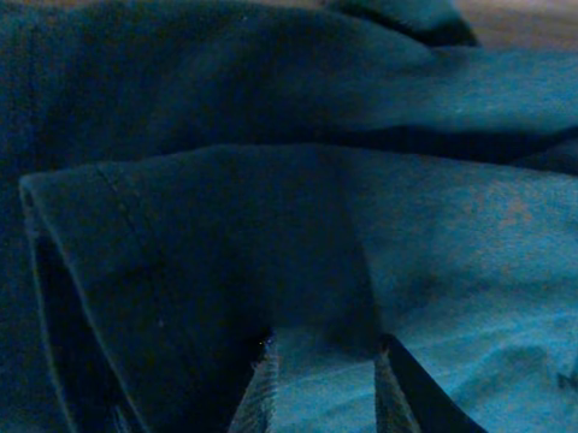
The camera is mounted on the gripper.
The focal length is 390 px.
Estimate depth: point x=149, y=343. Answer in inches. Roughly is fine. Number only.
3
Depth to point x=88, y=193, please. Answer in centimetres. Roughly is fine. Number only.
8
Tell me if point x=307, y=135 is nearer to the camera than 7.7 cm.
No.
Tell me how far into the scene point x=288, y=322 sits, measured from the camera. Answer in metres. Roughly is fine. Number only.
0.09
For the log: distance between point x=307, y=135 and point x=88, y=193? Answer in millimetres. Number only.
54
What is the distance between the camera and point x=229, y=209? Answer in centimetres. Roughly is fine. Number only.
9
